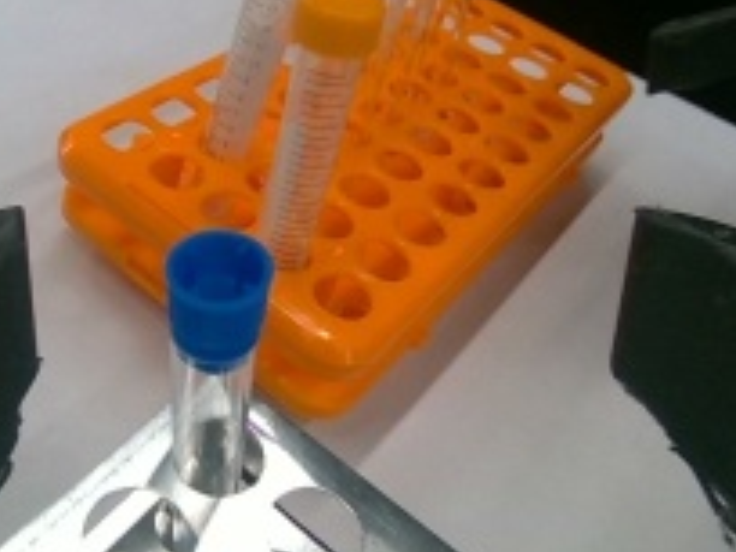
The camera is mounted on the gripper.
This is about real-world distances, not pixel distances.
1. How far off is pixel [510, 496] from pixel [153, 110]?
17.4 cm
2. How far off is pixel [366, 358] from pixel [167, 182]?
8.9 cm
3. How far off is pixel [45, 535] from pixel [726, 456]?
10.5 cm
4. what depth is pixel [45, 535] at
13.1 cm
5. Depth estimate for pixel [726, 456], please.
9.2 cm
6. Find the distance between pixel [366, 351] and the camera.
21.8 cm
